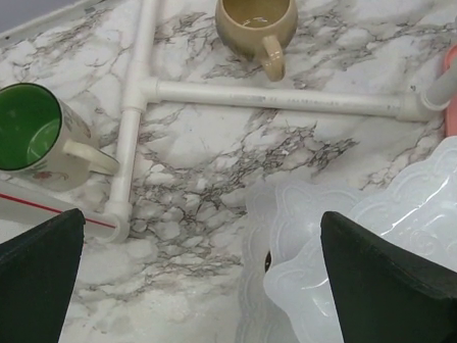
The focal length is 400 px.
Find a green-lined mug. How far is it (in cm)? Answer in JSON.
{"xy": [29, 137], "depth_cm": 49.0}
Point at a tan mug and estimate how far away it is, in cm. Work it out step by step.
Location: (255, 9)
Opposite edges: (216, 11), (294, 31)
Size in the image = √((294 - 216)² + (31 - 11)²) = 81 px
Actual size ≈ 9.6 cm
Distance = focal length × actual size / size in the image = 400 × 9.6 / 81 = 47.4 cm
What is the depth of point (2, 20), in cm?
58.5
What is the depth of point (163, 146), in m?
0.525
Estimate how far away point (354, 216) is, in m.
0.225
